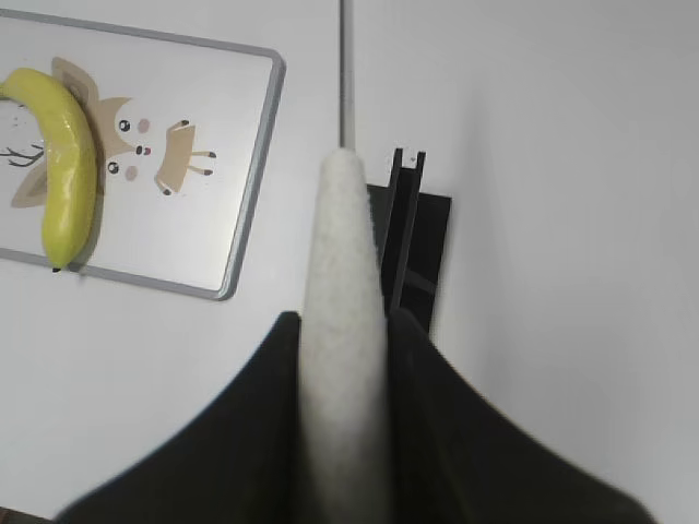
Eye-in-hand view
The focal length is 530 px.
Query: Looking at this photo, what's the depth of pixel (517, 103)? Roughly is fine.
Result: Depth: 18 inches.
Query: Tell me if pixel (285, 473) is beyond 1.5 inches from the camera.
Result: Yep
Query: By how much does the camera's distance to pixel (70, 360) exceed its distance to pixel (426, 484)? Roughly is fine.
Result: Depth difference is 15 inches.
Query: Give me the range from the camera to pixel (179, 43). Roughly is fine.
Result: Depth: 19 inches.
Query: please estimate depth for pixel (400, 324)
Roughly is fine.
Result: Looks like 4 inches.
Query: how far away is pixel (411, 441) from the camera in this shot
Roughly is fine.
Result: About 3 inches from the camera.
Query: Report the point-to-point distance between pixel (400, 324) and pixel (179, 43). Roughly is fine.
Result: Around 18 inches, point to point.
